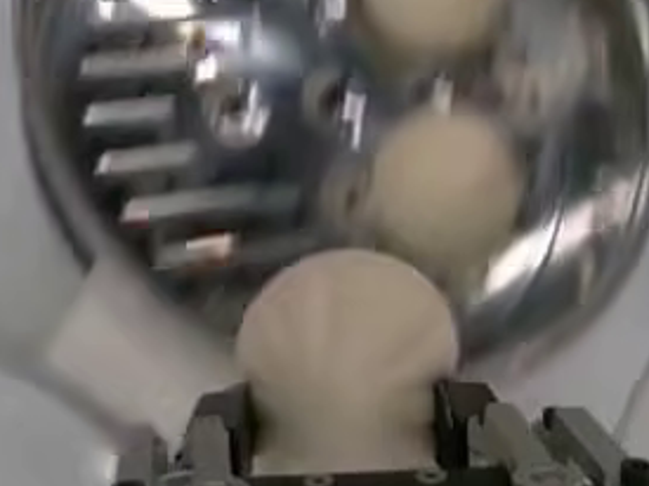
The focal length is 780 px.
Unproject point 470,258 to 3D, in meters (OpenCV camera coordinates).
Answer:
(0.070, 0.007, 0.376)

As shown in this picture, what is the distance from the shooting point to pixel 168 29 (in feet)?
1.217

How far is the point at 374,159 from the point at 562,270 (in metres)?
0.106

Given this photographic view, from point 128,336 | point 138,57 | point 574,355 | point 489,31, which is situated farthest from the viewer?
point 574,355

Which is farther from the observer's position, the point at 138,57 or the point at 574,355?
the point at 574,355

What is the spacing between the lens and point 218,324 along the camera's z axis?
1.176 feet

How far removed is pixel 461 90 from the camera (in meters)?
0.420

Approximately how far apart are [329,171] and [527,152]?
0.113 meters

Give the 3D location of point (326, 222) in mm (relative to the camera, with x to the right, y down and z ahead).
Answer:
(1, -10, 385)

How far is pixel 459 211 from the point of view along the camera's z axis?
0.360m

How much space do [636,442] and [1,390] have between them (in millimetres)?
448

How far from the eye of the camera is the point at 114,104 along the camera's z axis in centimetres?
35.6

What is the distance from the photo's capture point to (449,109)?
1.364 ft

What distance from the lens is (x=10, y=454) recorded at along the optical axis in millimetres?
442

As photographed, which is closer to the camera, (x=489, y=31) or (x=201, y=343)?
(x=201, y=343)

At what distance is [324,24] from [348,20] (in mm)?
14

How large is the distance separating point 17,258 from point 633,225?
349 millimetres

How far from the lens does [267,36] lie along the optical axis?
0.389 metres

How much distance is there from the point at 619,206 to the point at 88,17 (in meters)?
0.265

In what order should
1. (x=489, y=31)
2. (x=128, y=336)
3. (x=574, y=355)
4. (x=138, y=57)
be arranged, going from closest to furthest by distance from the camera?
1. (x=128, y=336)
2. (x=138, y=57)
3. (x=489, y=31)
4. (x=574, y=355)

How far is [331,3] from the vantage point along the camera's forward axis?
40.4cm

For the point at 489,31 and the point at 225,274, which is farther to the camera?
the point at 489,31

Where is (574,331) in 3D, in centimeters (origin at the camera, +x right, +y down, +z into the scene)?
(10.8, 3.8, 34.0)
